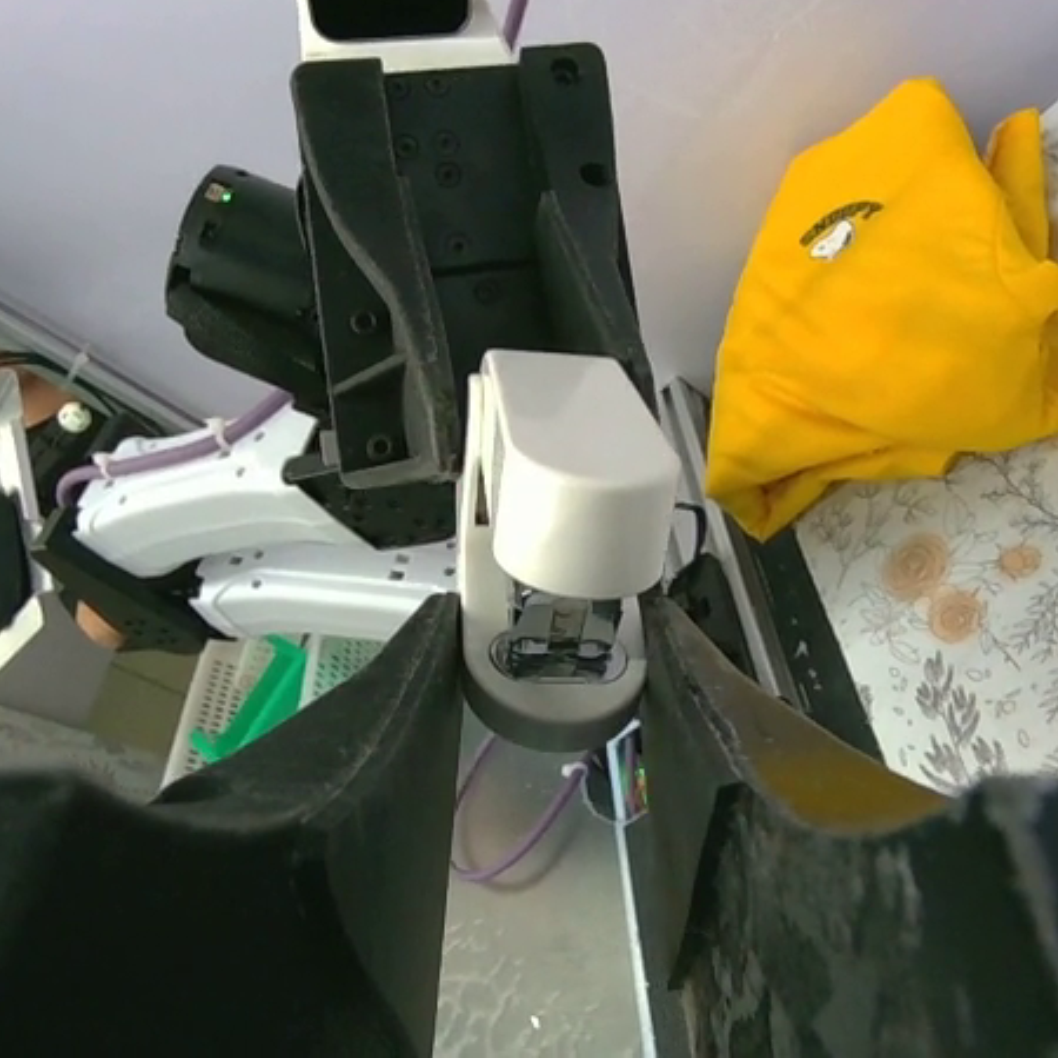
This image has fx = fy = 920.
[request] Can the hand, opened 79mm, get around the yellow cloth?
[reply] no
